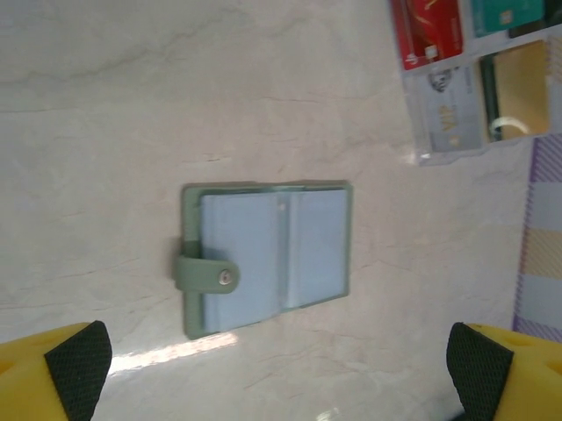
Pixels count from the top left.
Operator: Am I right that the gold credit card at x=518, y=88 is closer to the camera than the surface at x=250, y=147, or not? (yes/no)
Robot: No.
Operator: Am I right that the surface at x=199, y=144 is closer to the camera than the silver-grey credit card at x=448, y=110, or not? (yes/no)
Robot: Yes.
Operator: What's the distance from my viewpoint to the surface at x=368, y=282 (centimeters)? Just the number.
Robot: 35.0
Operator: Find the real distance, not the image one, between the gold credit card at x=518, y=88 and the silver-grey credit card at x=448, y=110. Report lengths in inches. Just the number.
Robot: 2.6
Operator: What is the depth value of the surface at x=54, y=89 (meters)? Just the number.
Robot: 0.178
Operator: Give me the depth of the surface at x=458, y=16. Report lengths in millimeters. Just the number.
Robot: 308
